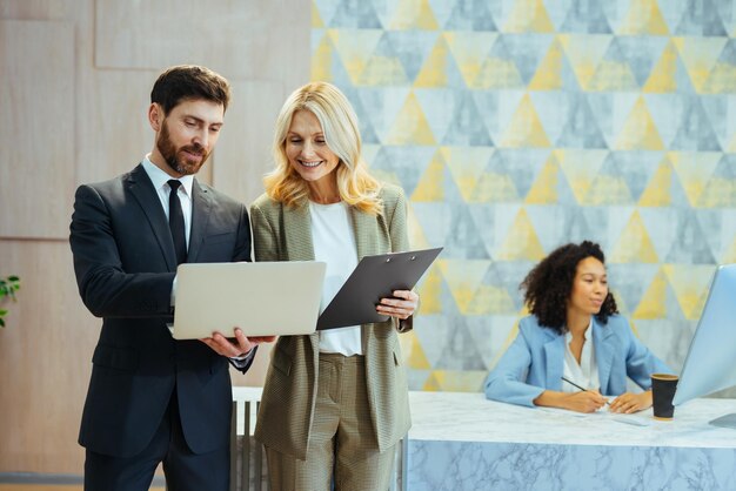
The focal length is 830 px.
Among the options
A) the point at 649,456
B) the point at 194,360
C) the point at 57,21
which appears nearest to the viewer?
the point at 194,360

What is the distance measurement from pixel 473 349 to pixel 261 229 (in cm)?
208

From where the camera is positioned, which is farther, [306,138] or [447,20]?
[447,20]

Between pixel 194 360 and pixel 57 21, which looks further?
pixel 57 21

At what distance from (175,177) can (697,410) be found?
5.77ft

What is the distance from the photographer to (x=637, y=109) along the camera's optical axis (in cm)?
381

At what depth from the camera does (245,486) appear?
214 centimetres

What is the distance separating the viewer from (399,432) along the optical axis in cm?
198

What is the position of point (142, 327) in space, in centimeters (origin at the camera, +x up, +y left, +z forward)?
(-17, 48, 177)

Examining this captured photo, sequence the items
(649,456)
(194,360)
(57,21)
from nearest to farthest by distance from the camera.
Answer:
1. (194,360)
2. (649,456)
3. (57,21)

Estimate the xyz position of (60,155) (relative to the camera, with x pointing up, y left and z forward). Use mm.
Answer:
(403, 1379, 3730)

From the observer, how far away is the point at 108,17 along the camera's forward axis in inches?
145

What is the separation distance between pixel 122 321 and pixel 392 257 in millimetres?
591

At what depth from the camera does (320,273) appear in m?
1.68

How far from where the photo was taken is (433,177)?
3812 millimetres

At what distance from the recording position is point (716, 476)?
2182 millimetres

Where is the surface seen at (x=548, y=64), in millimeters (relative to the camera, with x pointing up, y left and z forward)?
(827, -822, 3787)

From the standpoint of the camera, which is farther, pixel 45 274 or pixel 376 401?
pixel 45 274

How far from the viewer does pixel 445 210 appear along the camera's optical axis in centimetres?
383

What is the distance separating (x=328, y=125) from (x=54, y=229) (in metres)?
2.23

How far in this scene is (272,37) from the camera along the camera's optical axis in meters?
3.74

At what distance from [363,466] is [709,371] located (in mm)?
981

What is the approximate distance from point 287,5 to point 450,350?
1.74 metres
